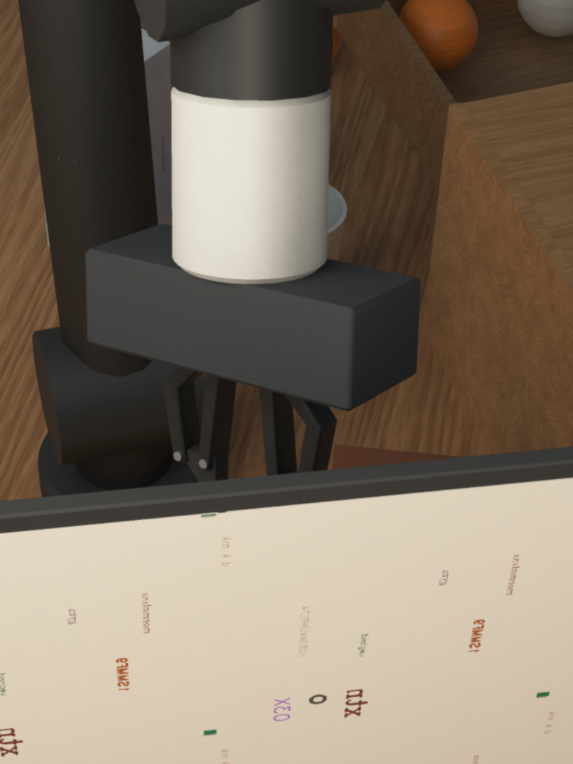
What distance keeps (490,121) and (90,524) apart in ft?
2.062

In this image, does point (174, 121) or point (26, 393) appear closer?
point (174, 121)

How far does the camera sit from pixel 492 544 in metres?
0.647

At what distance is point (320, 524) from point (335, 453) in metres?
0.504

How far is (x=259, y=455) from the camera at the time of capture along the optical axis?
122.6 cm

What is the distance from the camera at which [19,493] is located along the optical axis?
1.196 metres

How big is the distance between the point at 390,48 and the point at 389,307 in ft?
1.978

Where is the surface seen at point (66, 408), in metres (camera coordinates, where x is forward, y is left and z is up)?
(1.077, 0.138, -0.017)

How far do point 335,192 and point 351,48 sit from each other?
0.173 metres

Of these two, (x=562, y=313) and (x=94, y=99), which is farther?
(x=562, y=313)

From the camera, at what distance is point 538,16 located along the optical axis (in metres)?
1.363

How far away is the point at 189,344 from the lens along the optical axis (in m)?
0.762

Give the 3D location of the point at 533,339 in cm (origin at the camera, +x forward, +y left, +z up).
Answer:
(111.5, -16.0, 2.8)

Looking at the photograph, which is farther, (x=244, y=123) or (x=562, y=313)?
(x=562, y=313)

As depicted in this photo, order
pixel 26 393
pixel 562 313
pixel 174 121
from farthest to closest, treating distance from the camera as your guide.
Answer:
pixel 26 393, pixel 562 313, pixel 174 121

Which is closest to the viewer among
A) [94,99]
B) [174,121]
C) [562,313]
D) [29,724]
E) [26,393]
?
[29,724]

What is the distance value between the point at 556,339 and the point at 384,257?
0.318m

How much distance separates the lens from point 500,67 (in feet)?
4.481

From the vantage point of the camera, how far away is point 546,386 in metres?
1.112

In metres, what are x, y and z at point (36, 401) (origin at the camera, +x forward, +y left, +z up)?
(1.256, 0.183, -0.014)

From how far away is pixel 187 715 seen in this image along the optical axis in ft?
2.295

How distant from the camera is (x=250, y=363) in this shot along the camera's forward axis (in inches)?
29.34

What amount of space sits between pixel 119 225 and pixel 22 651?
42.2 cm
